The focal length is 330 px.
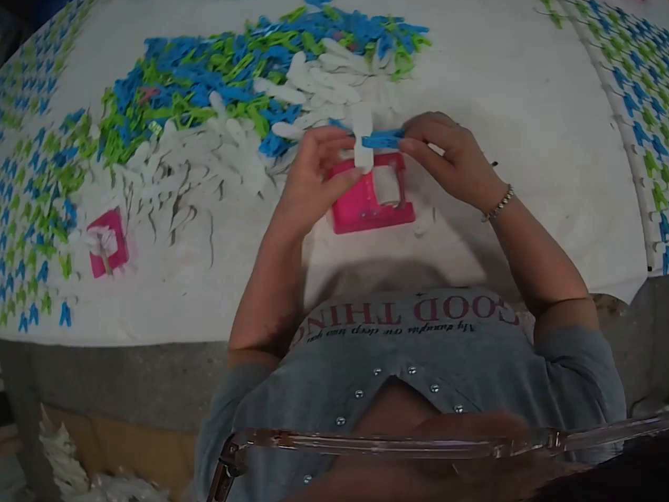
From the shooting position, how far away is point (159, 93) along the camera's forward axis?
48.4 centimetres

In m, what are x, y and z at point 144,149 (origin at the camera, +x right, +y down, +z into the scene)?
(-0.334, -0.177, 0.479)

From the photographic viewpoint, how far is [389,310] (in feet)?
0.988

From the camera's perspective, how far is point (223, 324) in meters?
0.485

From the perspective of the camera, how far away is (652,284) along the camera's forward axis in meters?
0.973

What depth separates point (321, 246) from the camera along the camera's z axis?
462 millimetres

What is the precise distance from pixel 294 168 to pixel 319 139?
4.4cm

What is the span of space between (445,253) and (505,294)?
0.376 feet

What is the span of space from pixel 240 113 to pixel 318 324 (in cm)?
33.6

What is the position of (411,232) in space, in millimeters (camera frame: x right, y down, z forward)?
(110, -27, 454)

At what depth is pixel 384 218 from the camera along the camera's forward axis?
16.87 inches

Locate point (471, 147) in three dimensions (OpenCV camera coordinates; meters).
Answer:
(0.143, -0.108, 0.306)

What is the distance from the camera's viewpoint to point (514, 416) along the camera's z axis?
184 millimetres

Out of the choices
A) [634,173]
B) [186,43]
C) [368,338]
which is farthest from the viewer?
[186,43]

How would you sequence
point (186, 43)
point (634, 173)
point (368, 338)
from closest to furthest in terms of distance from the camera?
point (368, 338)
point (634, 173)
point (186, 43)

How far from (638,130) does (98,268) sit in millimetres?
1070

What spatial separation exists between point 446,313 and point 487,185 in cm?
14.1

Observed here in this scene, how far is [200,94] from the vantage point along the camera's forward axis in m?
0.476

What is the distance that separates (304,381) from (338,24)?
21.24 inches

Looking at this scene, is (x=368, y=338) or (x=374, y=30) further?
(x=374, y=30)

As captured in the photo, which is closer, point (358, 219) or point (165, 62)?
point (358, 219)

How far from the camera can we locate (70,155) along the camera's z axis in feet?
1.843
